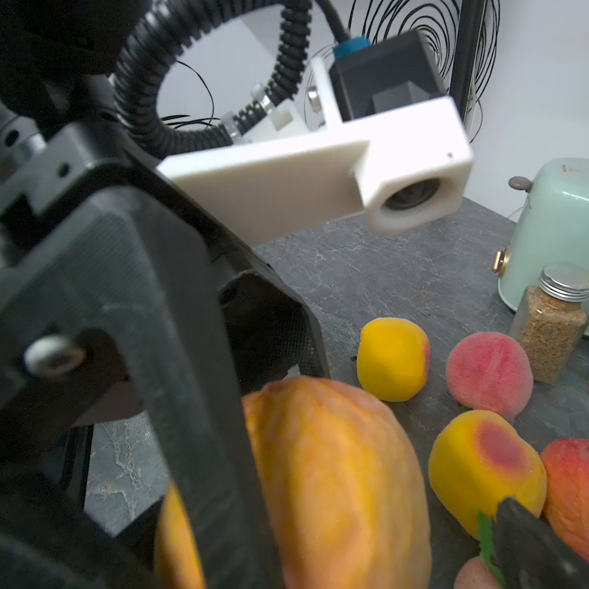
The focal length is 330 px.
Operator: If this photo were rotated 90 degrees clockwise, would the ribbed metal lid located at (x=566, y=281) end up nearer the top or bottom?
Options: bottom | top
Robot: bottom
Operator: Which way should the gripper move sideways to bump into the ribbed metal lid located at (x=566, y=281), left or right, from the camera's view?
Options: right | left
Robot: right
